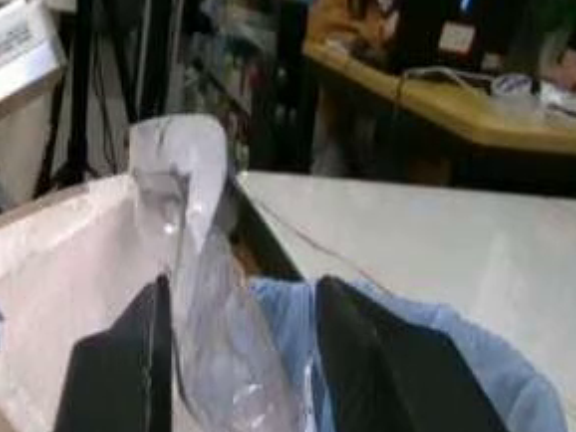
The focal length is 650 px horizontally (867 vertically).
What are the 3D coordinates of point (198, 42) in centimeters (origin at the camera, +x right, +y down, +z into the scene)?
(-65.6, -91.5, 470.8)

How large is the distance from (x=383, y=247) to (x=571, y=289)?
6.43 inches

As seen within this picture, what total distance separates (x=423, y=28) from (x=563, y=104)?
37.2 cm

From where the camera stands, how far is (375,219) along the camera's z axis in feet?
2.245

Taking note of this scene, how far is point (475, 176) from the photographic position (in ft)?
4.752

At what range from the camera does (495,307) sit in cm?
54.9

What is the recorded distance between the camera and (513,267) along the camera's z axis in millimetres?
637

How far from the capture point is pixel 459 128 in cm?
145.6

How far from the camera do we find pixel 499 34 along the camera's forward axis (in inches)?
75.51

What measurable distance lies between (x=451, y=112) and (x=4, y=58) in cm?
132.7

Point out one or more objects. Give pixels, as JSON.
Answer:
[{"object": "clear plastic package", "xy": [238, 379]}]

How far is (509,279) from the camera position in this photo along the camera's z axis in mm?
609

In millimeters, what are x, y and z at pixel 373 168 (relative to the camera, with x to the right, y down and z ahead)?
(273, -111, 2259)

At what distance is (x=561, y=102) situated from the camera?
179.2cm
